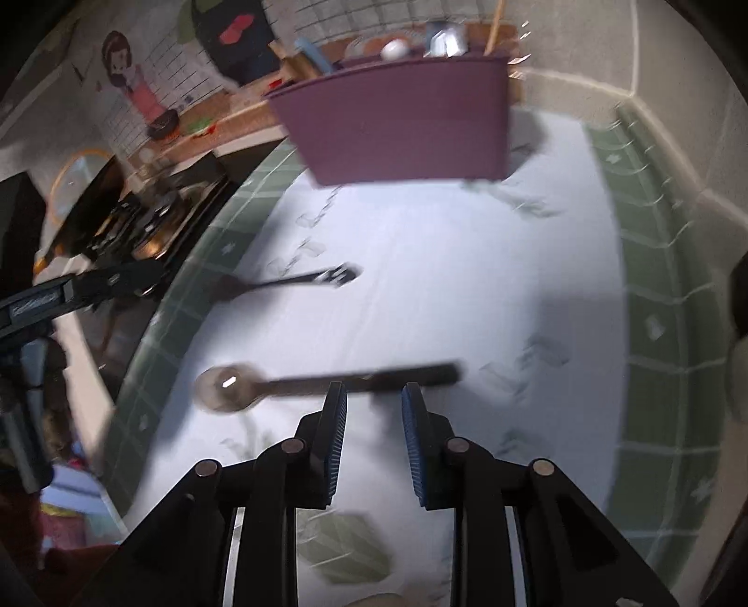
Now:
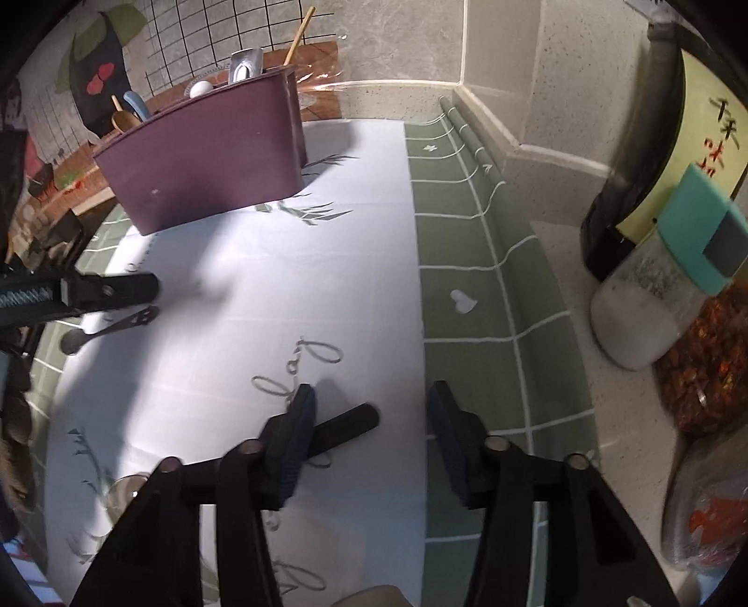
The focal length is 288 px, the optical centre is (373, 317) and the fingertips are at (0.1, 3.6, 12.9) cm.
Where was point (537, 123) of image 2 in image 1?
[721, 171]
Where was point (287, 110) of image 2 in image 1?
[506, 94]
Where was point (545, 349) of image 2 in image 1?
[706, 387]
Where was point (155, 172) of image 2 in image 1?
[346, 125]
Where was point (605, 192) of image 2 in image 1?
out of view
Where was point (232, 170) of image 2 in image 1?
[440, 141]
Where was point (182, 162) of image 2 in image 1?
[379, 121]
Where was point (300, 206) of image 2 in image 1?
[515, 195]
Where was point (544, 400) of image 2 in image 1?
[694, 430]
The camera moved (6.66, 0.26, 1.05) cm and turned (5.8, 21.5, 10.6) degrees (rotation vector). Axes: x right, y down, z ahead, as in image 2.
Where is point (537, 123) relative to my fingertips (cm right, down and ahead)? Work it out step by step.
In image 1: (721, 171)
Lens distortion: too large to triangulate
Depth: about 13.7 cm
Right of the camera: about 11.1 cm
Down from the camera: about -13.1 cm
From the fingertips = (right, down, depth) - fingertips = (11.1, -13.1, 13.7) - (0.1, 3.6, 12.9) = (11.0, -16.7, 0.8) cm
Between the fingers? no
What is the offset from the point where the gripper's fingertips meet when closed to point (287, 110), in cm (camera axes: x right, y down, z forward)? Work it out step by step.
In image 1: (506, 94)
Lens distortion: too large to triangulate
Depth: about 15.7 cm
Right of the camera: about -6.0 cm
Down from the camera: about -14.5 cm
From the fingertips = (right, down, depth) - fingertips = (-6.0, -14.5, 15.7) - (0.1, 3.6, 12.9) = (-6.1, -18.1, 2.8) cm
Between the fingers? no
